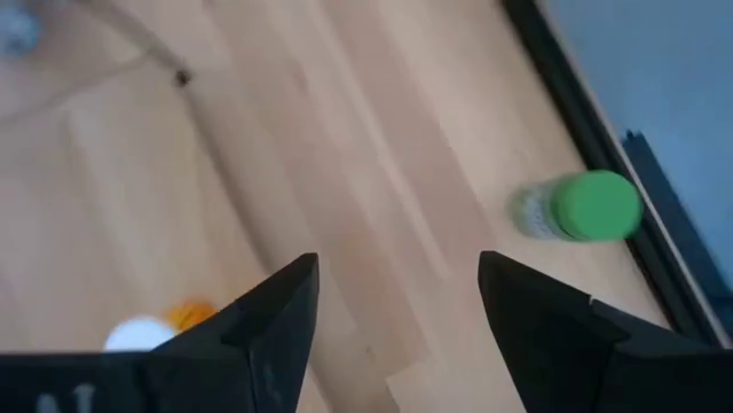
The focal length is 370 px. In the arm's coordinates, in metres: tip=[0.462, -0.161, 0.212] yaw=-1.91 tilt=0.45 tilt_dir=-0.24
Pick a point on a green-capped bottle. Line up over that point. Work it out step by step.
Green-capped bottle: pixel (578, 209)
Spot straight below the gripper: (391, 249)
Gap right in the image ≈ 0.115 m
Gap up in the image ≈ 0.028 m
Image right, in the arm's axes = (cos(yaw), sin(yaw)) = (cos(-1.91), sin(-1.91)) = (-0.333, -0.943)
Image up, in the arm's axes = (-sin(yaw), cos(yaw)) = (0.943, -0.333)
Move = gap right * image right + gap up * image up = 0.115 * (-0.333, -0.943) + 0.028 * (0.943, -0.333) = (-0.012, -0.118) m
Goal = tip + move = (0.462, -0.161) + (-0.012, -0.118) = (0.450, -0.279) m
Length of the move = sqrt((-0.012)^2 + (-0.118)^2) = 0.119 m
Lined up to begin with (within 0.02 m)? 0.119 >= 0.02, so no
